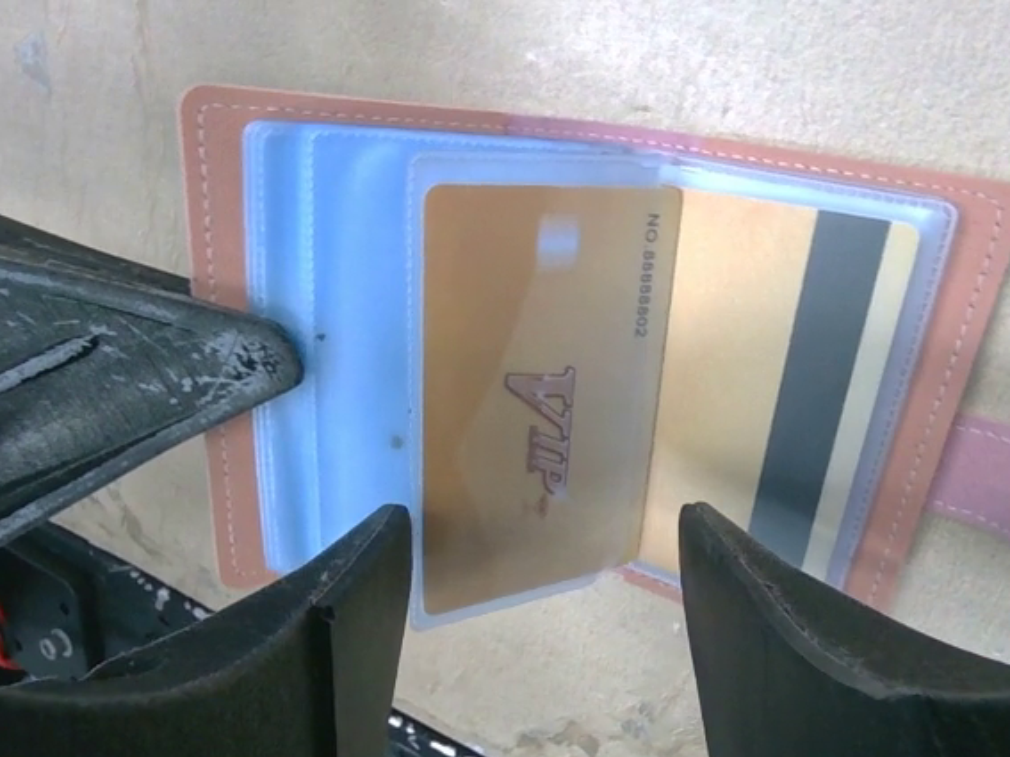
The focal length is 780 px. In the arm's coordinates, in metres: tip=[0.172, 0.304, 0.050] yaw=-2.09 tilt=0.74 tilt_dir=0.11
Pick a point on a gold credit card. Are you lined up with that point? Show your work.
Gold credit card: pixel (545, 257)
Spot straight below the gripper: (590, 485)
Offset right in the picture ≈ -0.004 m
Offset up in the picture ≈ 0.049 m
Picture right, in the arm's axes = (cos(yaw), sin(yaw)) = (cos(-2.09), sin(-2.09)) = (-0.496, -0.868)
Picture up, in the arm's axes = (-sin(yaw), cos(yaw)) = (0.868, -0.496)
Move = offset right * picture right + offset up * picture up = -0.004 * (-0.496, -0.868) + 0.049 * (0.868, -0.496) = (0.045, -0.021) m
Goal = tip + move = (0.172, 0.304) + (0.045, -0.021) = (0.217, 0.283) m
Length of the move = sqrt(0.045^2 + (-0.021)^2) = 0.050 m
Lined up (within 0.02 m)? 0.050 >= 0.02, so no
